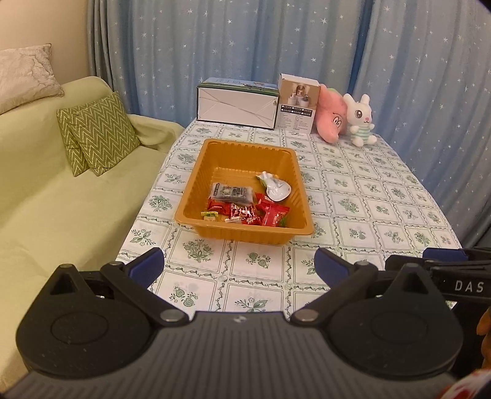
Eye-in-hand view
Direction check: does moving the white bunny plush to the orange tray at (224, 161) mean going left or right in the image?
Left
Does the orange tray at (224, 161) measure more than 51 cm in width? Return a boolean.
False
